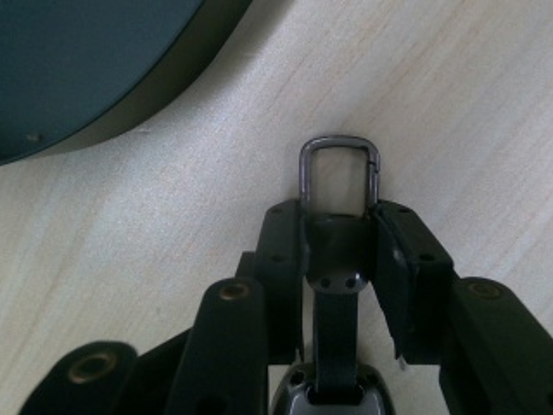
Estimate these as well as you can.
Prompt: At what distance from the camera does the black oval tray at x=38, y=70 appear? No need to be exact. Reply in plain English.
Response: From the lens, the black oval tray at x=38, y=70 is about 10 centimeters away.

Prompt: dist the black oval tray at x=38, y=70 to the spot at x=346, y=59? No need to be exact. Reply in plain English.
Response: The segment joining the black oval tray at x=38, y=70 and the spot at x=346, y=59 has a length of 8 centimeters.

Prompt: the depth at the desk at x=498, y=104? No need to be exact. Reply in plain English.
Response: The scene depth at the desk at x=498, y=104 is 10 centimeters.

